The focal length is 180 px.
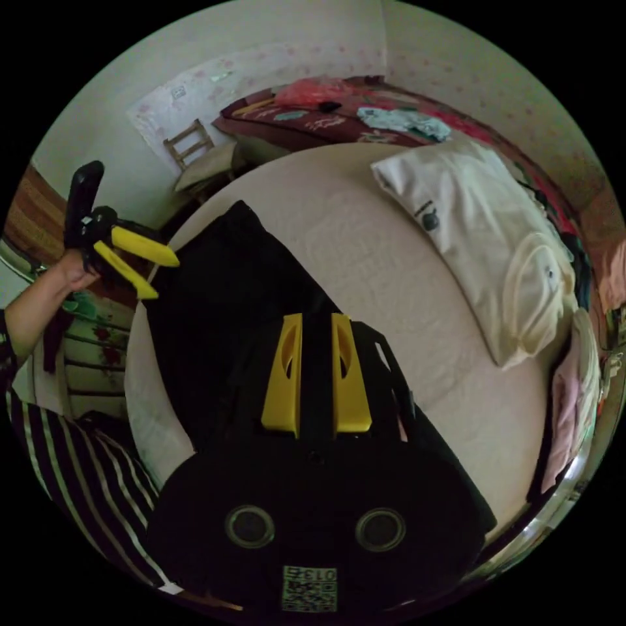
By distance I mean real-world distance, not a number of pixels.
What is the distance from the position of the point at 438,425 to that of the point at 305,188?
0.467 metres

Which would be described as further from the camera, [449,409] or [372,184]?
[372,184]

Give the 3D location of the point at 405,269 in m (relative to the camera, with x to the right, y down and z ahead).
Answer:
(0.135, -0.073, 0.248)

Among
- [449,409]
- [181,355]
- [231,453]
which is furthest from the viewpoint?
[181,355]

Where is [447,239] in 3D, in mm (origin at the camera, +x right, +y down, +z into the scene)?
(206, -124, 227)

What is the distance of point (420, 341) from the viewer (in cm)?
22.0

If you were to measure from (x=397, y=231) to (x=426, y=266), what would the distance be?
0.076 m

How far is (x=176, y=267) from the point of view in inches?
11.54

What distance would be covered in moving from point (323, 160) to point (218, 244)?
31.9 centimetres

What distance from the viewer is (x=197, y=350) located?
247 millimetres

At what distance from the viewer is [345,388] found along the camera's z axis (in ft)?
0.237

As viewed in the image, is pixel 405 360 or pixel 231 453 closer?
pixel 231 453

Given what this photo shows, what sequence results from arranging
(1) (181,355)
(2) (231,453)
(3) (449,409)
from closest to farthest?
(2) (231,453) < (3) (449,409) < (1) (181,355)

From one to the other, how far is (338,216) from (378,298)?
16.4 centimetres

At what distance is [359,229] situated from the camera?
27.5cm

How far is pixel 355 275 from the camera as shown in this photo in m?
0.256

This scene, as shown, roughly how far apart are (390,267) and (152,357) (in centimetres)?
45.3

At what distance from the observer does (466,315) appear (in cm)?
21.7

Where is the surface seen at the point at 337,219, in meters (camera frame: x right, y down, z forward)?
(0.038, -0.170, 0.286)

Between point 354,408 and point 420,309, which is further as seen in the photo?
point 420,309

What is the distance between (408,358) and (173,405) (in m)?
0.366

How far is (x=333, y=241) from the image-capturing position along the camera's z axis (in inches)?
10.84

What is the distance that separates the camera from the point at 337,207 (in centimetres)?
29.4
